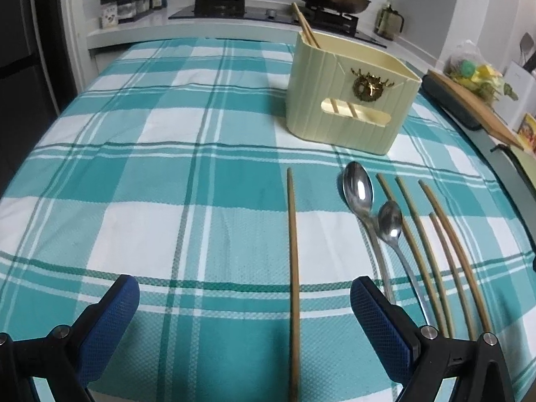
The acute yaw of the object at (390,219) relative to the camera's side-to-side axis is 75°.
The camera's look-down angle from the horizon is 49°.
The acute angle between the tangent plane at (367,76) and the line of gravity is 6°.
